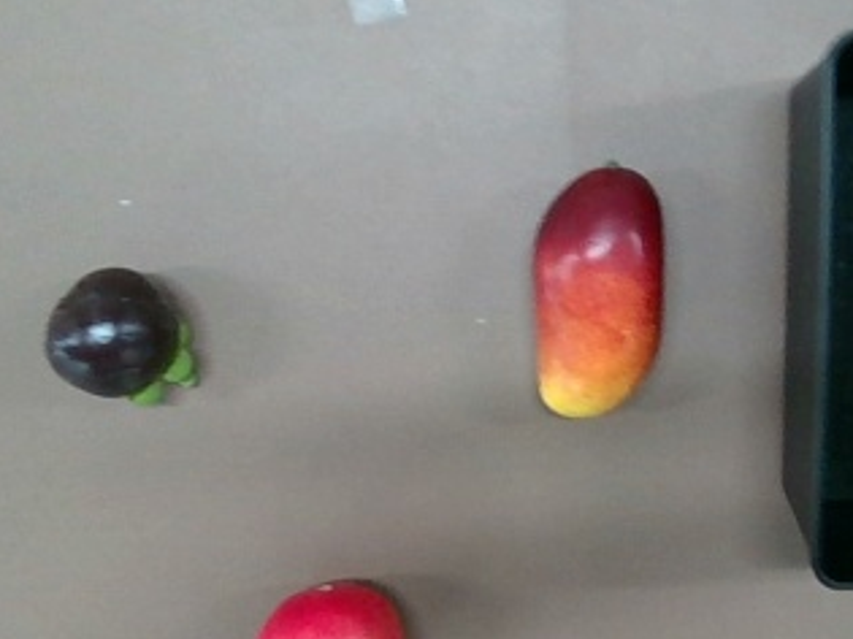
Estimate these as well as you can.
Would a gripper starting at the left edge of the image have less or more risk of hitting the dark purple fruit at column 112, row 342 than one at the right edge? more
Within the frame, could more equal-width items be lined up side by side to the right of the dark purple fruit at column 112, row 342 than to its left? yes
